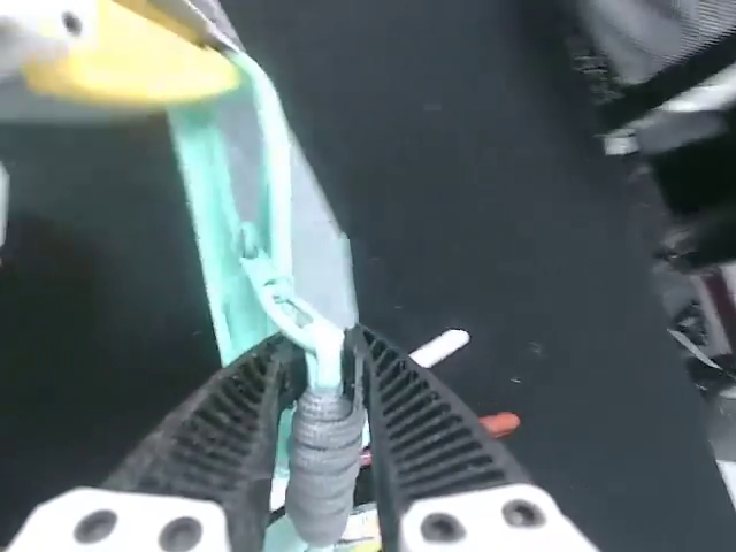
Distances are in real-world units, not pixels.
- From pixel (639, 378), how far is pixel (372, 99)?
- Roughly 33.3 cm in a straight line.
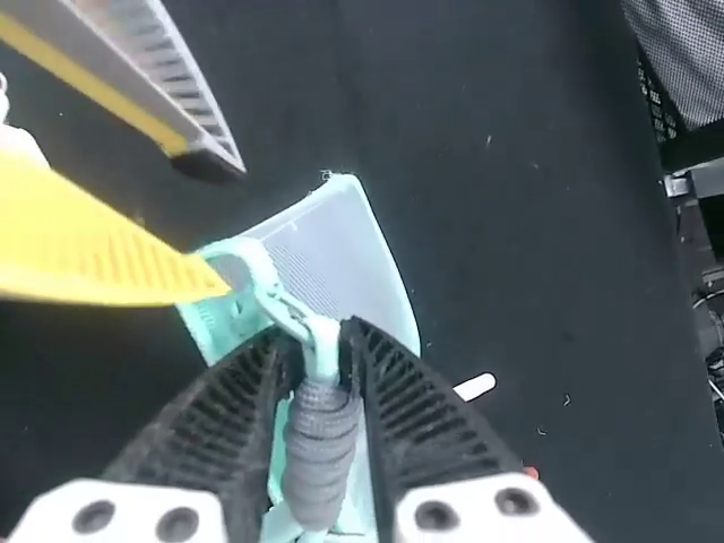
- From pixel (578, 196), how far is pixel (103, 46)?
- Roughly 39.5 cm in a straight line.
